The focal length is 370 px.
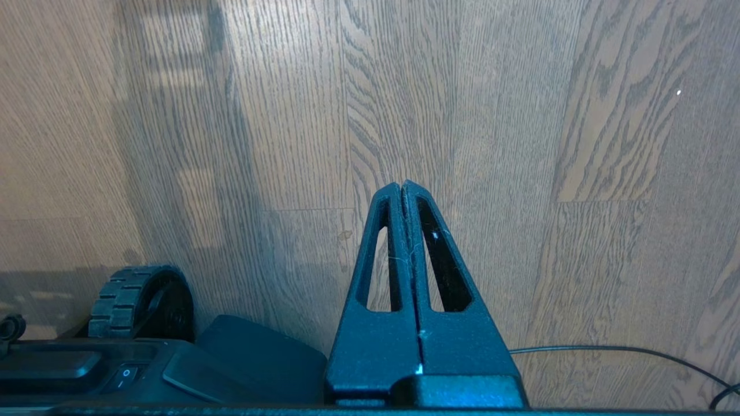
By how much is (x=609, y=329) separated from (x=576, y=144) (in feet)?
0.98

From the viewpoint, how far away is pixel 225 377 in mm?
373

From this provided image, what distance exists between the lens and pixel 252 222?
506mm

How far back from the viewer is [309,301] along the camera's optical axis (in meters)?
0.56

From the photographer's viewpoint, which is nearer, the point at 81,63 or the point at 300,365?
the point at 81,63

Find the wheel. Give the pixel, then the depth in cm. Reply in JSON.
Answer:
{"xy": [139, 297], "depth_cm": 44.4}

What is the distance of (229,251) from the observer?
52.7 centimetres

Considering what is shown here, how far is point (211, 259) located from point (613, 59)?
55.9 centimetres

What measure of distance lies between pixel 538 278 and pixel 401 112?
29.8cm

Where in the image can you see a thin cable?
(607, 349)

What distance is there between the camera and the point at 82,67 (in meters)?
0.43

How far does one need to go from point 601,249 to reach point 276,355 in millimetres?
457

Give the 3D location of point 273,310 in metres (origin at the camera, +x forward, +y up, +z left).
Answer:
(0.567, -0.150, 0.148)

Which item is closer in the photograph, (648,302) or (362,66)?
(362,66)

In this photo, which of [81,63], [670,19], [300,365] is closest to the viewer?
[670,19]

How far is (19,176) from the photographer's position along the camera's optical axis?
49.1 centimetres

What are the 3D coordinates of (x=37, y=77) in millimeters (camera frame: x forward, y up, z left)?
(435, 157, 389)

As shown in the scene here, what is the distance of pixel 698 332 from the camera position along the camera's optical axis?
557mm

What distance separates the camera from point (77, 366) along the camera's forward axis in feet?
1.12
